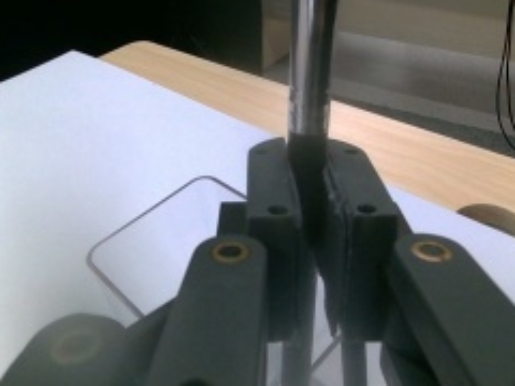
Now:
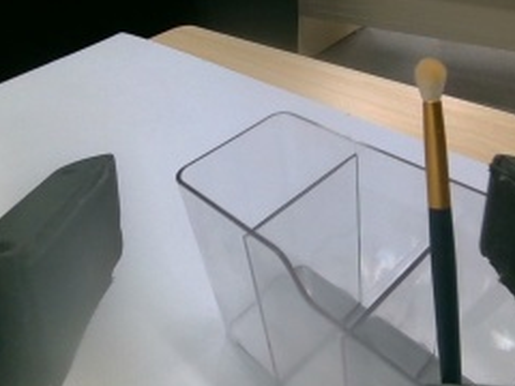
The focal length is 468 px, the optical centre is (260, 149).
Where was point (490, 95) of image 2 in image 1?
[452, 97]
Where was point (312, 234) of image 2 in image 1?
hidden
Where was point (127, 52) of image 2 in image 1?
[76, 74]
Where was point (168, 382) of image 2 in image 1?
out of view
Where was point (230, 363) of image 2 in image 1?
out of view
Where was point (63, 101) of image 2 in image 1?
[4, 130]
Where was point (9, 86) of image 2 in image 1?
out of view
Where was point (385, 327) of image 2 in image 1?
out of view
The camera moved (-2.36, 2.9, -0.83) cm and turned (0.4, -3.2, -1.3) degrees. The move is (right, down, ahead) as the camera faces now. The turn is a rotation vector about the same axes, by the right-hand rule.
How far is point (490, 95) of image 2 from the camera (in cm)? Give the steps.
Match in image 1: (452, 97)
Lens distortion: small
With the camera's turn undone = (452, 97) rotated by (-0.4, 3.2, 1.3) degrees = (484, 104)
Parallax in y = 104 − 95 = 9 px, too small to triangulate
Estimated depth ≈ 152.3 cm
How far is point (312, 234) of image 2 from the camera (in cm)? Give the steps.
Match in image 1: hidden, so can't triangulate
Estimated depth ≈ 18.3 cm
